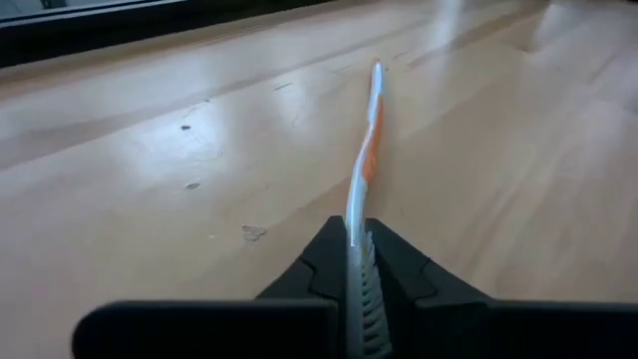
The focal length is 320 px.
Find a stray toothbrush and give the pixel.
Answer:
[366,150]

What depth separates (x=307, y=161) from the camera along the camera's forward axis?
194 mm

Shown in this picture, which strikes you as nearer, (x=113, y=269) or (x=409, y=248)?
(x=409, y=248)

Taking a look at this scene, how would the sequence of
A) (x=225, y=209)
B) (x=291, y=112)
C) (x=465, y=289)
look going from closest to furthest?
(x=465, y=289)
(x=225, y=209)
(x=291, y=112)

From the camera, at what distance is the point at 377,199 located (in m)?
0.17

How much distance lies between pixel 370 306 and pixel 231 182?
0.403ft

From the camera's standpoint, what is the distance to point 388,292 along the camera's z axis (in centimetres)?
6.9

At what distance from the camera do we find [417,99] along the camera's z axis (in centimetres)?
25.9

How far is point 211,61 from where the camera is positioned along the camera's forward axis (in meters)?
0.28

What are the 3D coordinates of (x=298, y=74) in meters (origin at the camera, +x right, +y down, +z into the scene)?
(-0.019, -0.093, 0.279)

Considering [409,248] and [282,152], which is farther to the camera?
[282,152]

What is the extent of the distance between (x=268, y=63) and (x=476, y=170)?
0.20m

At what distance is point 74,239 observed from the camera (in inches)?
5.65

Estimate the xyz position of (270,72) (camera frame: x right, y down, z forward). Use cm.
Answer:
(-4.3, -9.5, 27.8)

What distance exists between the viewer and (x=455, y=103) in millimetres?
258

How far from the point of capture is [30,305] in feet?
0.40

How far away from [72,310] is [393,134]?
19.4 cm

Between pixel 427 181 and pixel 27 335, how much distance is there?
0.19m
